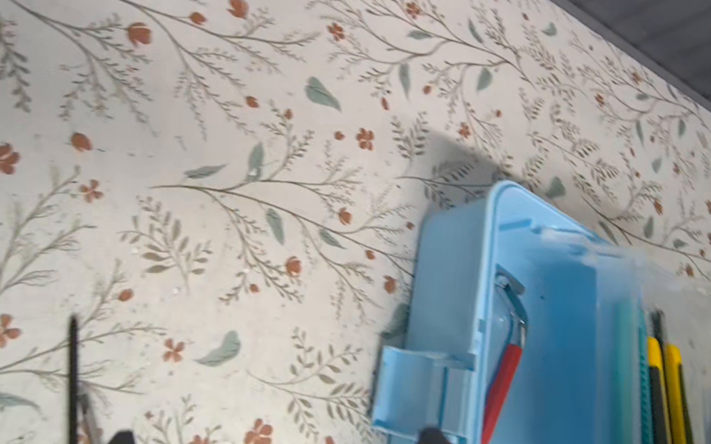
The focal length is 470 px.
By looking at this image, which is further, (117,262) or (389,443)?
(389,443)

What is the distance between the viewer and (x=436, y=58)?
0.420m

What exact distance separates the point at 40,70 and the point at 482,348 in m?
0.284

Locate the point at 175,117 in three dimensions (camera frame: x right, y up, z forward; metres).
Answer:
(-0.110, 0.060, 0.272)

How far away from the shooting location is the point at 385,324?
34.0 centimetres

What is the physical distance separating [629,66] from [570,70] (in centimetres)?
12.4

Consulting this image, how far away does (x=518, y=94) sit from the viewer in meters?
0.477

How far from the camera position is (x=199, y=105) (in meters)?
0.283

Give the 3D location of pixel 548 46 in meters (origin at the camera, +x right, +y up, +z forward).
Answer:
(0.195, 0.173, 0.523)

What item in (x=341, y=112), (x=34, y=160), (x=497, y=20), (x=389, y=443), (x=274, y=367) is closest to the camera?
(x=34, y=160)

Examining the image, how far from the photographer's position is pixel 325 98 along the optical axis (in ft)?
1.122

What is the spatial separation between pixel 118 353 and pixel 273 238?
0.110 metres

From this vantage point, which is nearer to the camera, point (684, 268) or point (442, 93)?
point (442, 93)

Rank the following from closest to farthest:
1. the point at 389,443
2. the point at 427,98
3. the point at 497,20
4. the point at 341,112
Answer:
the point at 389,443 → the point at 341,112 → the point at 427,98 → the point at 497,20

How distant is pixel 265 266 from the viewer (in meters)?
0.292

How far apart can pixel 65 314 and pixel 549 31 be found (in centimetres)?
52.0

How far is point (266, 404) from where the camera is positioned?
0.279 m

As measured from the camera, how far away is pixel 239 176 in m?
0.291

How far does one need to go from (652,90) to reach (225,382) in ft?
1.999

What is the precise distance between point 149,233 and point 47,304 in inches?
2.40

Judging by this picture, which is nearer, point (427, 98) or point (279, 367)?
point (279, 367)

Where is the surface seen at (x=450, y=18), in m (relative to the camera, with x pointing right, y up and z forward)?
(0.083, 0.174, 0.440)

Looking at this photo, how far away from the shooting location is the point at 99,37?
25.1 centimetres
